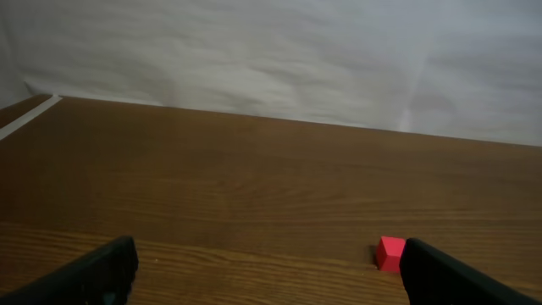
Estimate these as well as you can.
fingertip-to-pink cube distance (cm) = 25
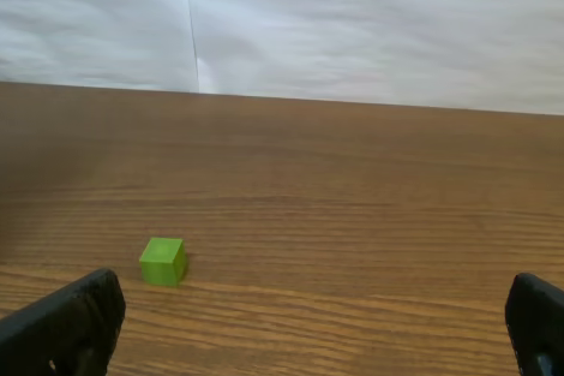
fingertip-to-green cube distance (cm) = 24
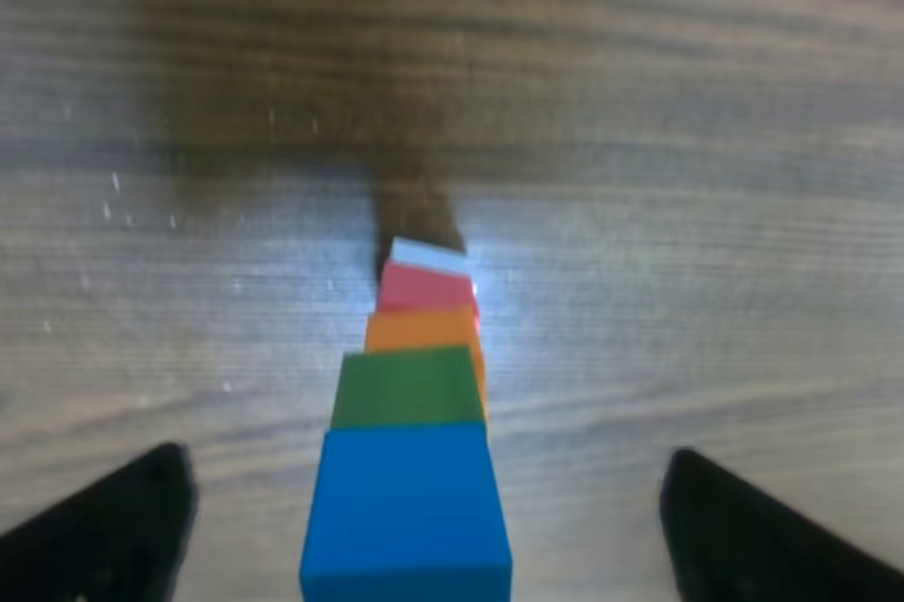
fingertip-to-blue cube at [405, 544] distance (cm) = 2
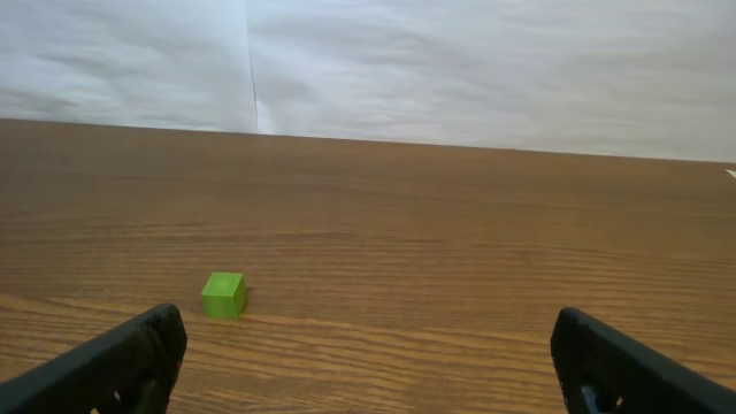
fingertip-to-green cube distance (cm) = 24
